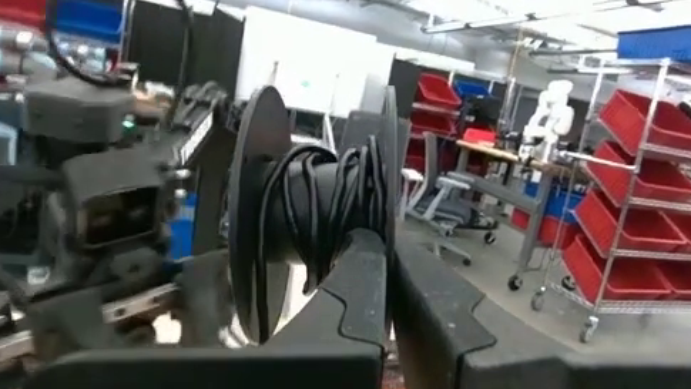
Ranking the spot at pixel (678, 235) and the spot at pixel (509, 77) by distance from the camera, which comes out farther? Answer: the spot at pixel (509, 77)
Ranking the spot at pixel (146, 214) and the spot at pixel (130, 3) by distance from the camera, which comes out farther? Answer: the spot at pixel (130, 3)
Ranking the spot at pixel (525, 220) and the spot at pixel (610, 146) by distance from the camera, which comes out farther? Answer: the spot at pixel (525, 220)
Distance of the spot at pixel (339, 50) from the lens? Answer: 4.87m
